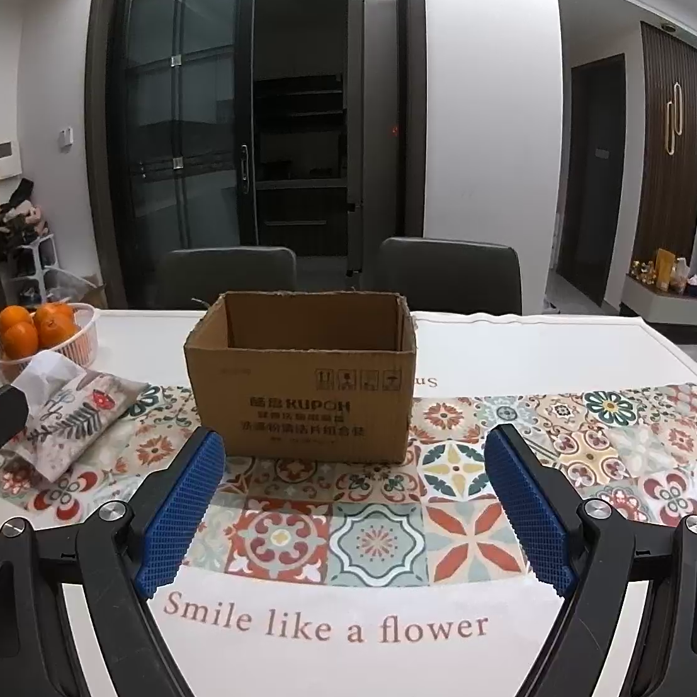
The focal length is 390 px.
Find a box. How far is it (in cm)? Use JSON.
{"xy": [310, 376], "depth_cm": 36.6}
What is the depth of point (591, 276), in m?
2.895
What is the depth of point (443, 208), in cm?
149.7
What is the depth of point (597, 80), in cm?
231.4
